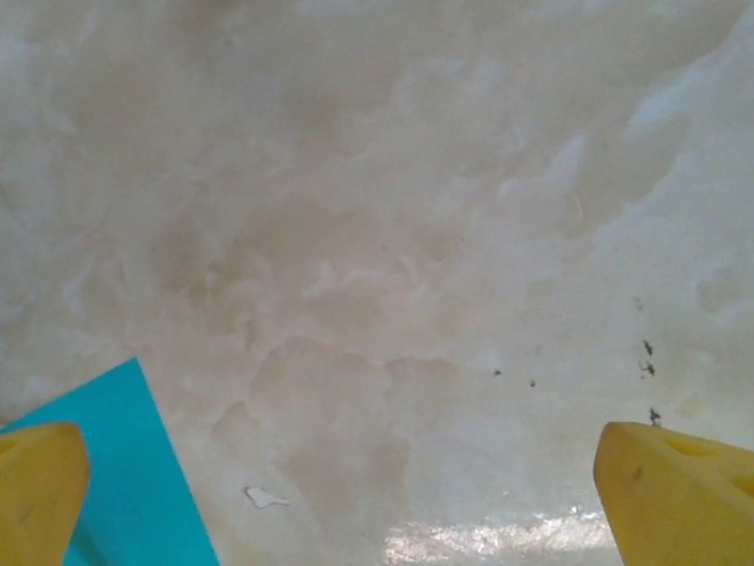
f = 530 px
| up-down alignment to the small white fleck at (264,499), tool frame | 69 mm down |
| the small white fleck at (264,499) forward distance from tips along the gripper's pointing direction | 45 mm |
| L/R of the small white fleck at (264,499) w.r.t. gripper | left |
